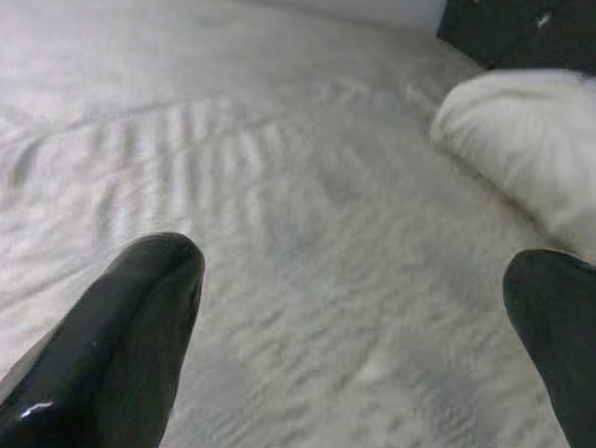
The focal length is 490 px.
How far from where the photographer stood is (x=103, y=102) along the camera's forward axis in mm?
621

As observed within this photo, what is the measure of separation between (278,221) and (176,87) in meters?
0.344

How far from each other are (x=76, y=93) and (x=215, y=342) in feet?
1.443

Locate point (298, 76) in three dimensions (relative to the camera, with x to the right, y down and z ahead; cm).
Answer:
(0.2, -27.1, 90.0)

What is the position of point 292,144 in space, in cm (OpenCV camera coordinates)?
(-0.7, -10.5, 64.3)

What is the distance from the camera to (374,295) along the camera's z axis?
1.361ft

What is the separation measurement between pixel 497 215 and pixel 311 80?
1.483 ft

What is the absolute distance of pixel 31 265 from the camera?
1.202ft

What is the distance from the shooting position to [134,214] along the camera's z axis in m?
0.442

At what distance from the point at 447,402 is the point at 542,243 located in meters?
0.315

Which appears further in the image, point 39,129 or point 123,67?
point 123,67

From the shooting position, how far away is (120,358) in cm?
6.5

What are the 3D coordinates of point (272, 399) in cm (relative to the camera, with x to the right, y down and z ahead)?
(-1.6, 11.1, 30.8)

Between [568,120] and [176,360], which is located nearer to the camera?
[176,360]

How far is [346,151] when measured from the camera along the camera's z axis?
0.660 metres

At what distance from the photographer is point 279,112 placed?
0.722 meters

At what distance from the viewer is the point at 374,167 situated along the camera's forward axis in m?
0.640

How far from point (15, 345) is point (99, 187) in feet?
0.632

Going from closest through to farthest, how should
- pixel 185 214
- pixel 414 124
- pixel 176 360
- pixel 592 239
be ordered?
pixel 176 360
pixel 185 214
pixel 592 239
pixel 414 124

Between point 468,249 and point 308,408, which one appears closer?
point 308,408

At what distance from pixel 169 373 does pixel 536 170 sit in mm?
585

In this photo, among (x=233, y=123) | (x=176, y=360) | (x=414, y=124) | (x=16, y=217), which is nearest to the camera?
(x=176, y=360)

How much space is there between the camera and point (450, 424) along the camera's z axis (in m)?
0.318
